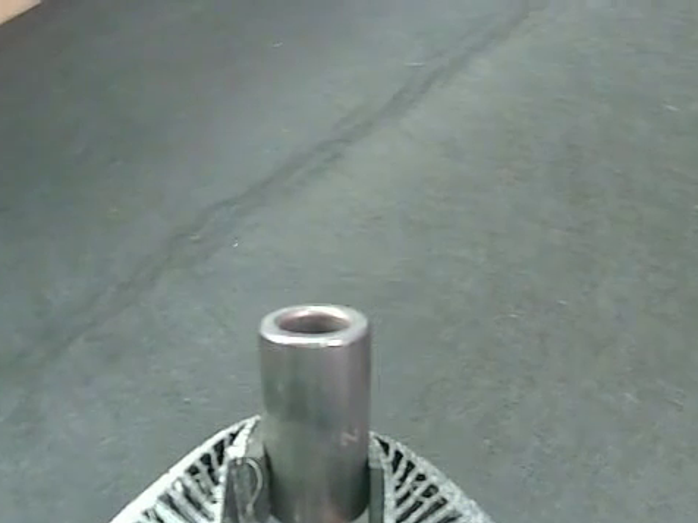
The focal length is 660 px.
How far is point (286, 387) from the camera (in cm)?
11.3
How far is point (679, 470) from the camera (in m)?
0.228
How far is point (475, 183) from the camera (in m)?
0.294
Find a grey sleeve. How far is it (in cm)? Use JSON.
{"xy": [314, 383], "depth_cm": 11.2}
